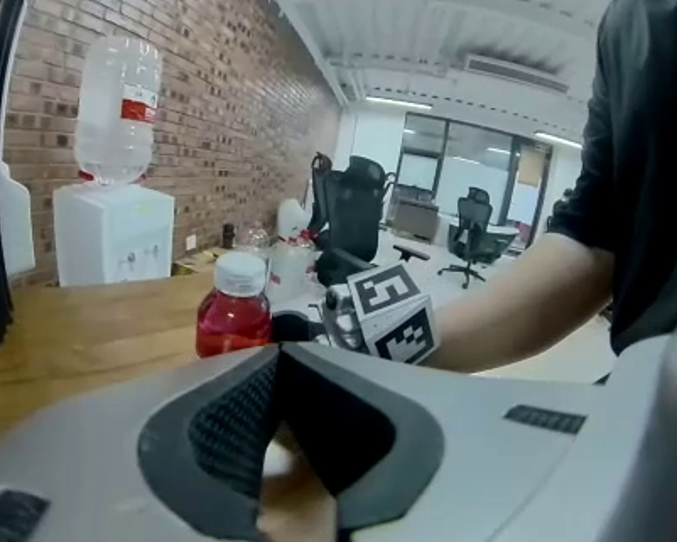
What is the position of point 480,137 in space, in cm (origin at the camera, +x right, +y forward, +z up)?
(278.7, 426.9, 232.6)

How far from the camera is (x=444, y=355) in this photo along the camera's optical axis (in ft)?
0.852

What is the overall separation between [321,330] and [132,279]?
2.289 ft

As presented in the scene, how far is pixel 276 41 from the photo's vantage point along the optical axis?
1638 mm

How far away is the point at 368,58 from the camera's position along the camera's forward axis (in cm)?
298.4

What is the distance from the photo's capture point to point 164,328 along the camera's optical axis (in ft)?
1.143

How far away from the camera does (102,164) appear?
488 mm

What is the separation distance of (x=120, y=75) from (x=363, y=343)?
2.838 ft

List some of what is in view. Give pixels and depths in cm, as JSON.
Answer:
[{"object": "bottle", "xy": [233, 309], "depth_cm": 19.7}]

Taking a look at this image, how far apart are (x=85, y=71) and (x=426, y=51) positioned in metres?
3.916

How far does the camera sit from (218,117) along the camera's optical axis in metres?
1.346

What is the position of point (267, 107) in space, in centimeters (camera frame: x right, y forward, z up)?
(-58.4, 190.3, 146.2)

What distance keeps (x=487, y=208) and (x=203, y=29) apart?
11.236 feet

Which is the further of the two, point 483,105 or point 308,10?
point 483,105

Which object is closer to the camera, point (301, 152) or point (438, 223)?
point (301, 152)

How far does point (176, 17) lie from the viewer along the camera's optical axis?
2.297 feet

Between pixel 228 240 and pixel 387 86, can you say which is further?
pixel 387 86

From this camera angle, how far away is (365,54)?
9.781 feet
